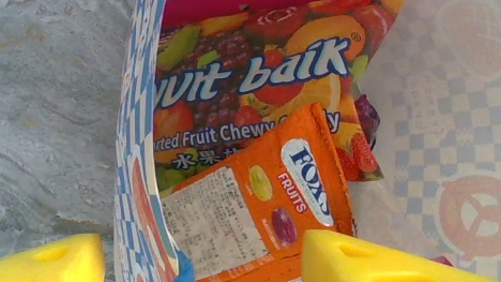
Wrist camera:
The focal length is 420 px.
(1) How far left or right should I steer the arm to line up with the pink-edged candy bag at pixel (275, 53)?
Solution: 0.045 m right
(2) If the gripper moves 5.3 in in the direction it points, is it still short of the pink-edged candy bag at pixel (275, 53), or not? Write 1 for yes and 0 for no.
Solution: 1
